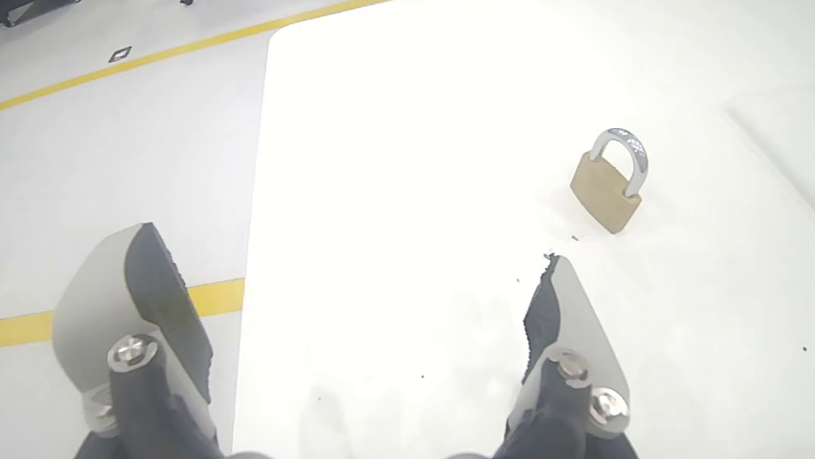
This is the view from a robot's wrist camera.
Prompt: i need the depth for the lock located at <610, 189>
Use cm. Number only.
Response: 23.0

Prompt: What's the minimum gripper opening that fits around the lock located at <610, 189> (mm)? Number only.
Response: 43

